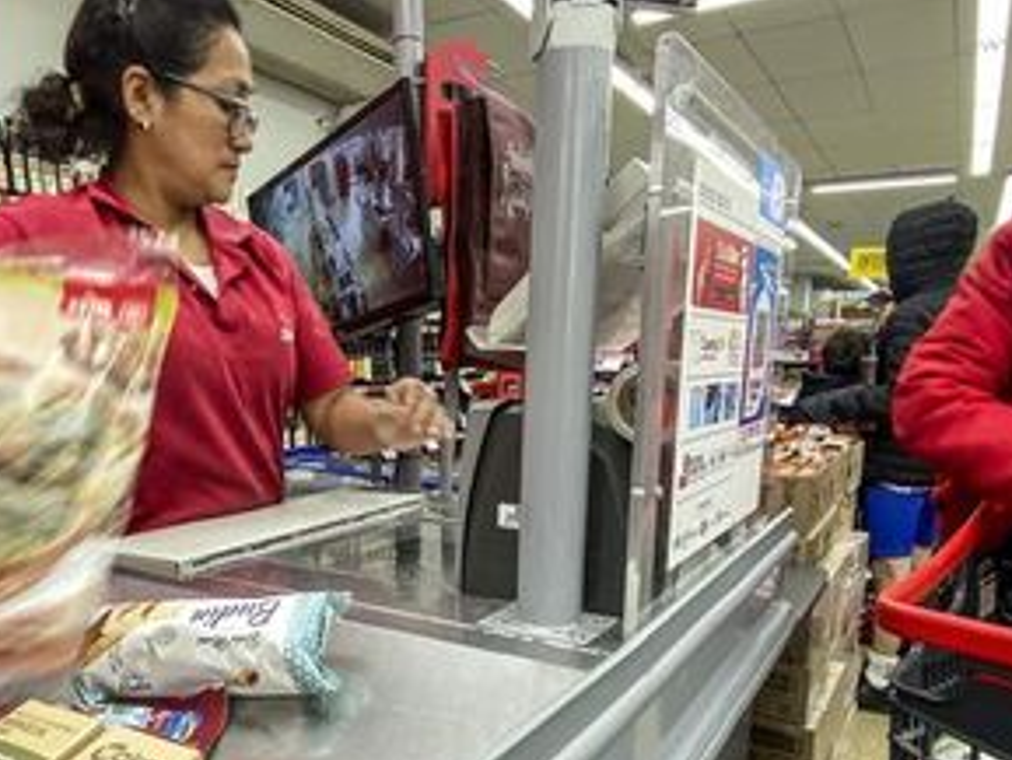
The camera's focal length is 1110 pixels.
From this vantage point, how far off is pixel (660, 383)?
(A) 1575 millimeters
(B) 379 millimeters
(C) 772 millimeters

C

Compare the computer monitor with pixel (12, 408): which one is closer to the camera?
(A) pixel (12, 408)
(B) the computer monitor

A

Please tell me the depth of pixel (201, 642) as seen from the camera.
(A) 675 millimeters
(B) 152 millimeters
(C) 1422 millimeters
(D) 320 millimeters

A

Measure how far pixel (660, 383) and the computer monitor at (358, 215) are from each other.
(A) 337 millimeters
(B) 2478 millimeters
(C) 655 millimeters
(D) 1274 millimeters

C

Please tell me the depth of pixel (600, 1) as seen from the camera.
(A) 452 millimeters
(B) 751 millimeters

B

